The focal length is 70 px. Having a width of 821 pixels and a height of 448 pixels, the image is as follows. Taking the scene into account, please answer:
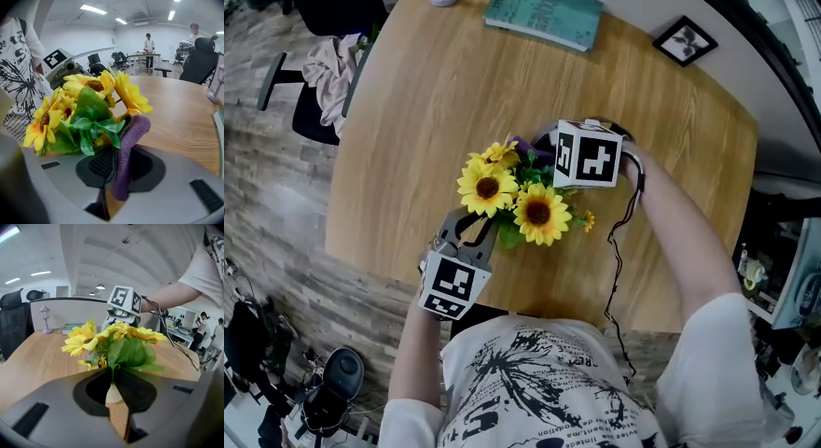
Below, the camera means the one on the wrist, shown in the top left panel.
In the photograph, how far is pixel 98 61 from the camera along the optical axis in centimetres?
288.1

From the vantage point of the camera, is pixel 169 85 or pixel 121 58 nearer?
pixel 169 85

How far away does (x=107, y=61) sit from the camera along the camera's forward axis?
150.45 inches

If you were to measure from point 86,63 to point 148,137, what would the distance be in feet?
13.810

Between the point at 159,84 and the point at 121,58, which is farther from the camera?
the point at 121,58

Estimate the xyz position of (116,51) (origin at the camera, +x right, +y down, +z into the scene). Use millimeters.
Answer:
(159, -4504, 3852)

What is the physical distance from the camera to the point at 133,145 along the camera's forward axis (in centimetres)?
8.4

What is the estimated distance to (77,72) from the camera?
0.161m

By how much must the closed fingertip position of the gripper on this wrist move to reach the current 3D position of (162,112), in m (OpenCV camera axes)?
(0.154, -0.048, 0.068)

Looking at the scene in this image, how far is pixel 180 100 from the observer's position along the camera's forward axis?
6.82 inches

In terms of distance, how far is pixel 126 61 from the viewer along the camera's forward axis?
11.013 feet

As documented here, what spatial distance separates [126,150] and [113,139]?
0.024m

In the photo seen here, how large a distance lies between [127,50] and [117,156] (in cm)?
613.4

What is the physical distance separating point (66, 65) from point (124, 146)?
0.211 m

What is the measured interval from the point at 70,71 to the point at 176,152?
0.331 m

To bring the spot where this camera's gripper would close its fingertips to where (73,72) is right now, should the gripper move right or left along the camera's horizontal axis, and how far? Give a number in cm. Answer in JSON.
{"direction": "left", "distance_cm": 11.5}

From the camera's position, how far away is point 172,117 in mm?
151

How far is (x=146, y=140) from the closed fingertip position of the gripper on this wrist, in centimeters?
8.7

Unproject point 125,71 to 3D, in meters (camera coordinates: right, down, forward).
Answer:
(0.627, -2.050, 2.954)

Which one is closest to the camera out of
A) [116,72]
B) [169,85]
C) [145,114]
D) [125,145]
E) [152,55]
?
[125,145]

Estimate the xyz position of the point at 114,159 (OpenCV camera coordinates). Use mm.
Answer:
(2, 69, 83)

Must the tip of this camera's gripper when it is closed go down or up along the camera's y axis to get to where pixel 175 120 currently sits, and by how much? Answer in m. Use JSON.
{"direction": "up", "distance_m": 0.023}

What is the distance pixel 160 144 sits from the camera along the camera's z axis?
0.125 meters

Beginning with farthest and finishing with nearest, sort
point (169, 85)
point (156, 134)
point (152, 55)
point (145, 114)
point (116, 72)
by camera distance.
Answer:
point (116, 72) > point (152, 55) > point (169, 85) > point (145, 114) > point (156, 134)

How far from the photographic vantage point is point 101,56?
3391 mm

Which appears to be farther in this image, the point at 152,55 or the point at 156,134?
the point at 152,55

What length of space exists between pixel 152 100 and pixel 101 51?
193.15 inches
